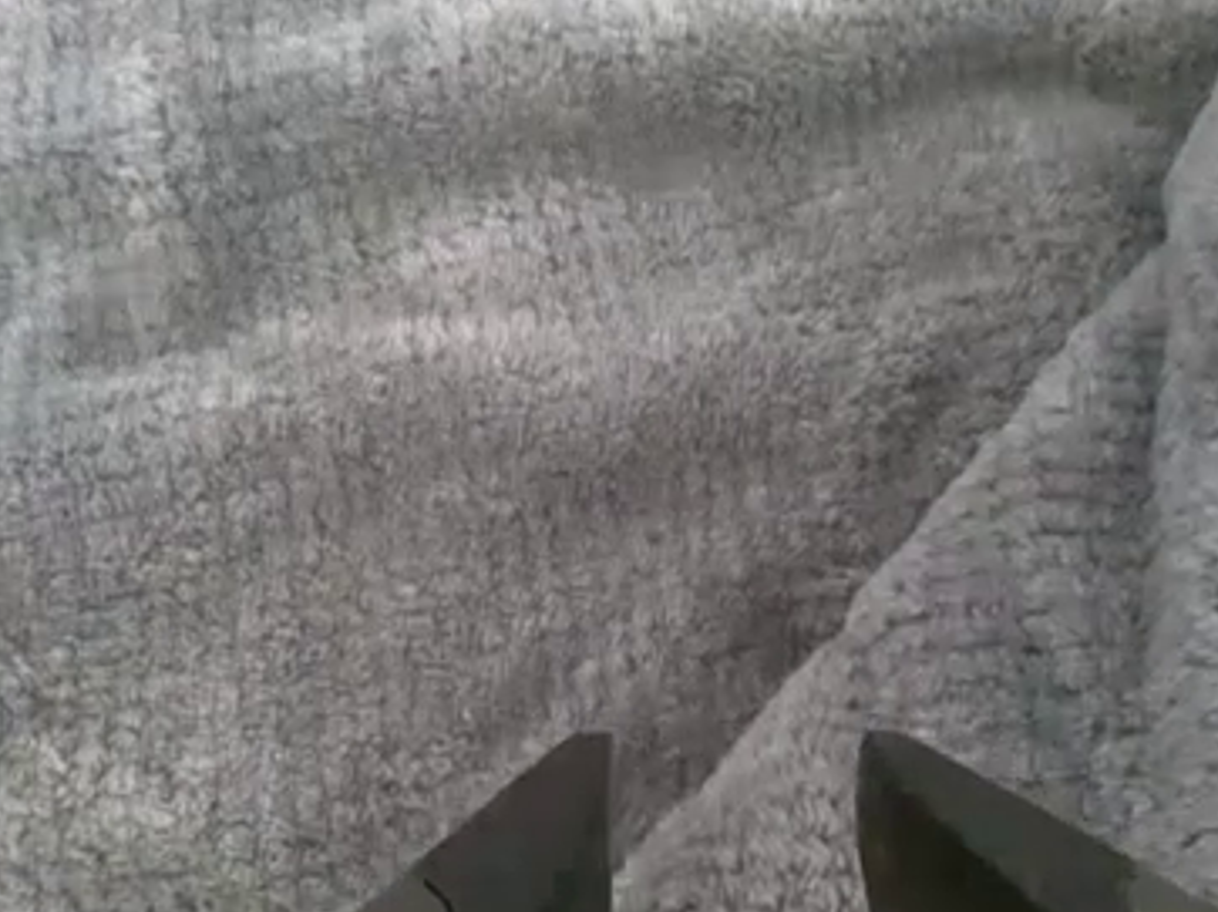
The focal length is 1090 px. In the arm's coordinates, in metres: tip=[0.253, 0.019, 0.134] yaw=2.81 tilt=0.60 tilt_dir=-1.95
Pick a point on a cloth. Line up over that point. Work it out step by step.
Cloth: at (395, 378)
Going straight down, the gripper lands at: (685, 836)
Offset right in the picture ≈ -0.059 m
Offset up in the picture ≈ 0.093 m
Picture right, in the arm's axes = (cos(yaw), sin(yaw)) = (cos(2.81), sin(2.81)) = (-0.946, 0.326)
Picture up, in the arm's axes = (-sin(yaw), cos(yaw)) = (-0.326, -0.946)
Move = offset right × picture right + offset up × picture up = -0.059 × (-0.946, 0.326) + 0.093 × (-0.326, -0.946) = (0.025, -0.107) m
New position = tip + move = (0.253, 0.019) + (0.025, -0.107) = (0.278, -0.088) m
Length of the move = √(0.025² + (-0.107)²) = 0.110 m
Lined up already (within 0.02 m)? 0.110 ≥ 0.02, so no
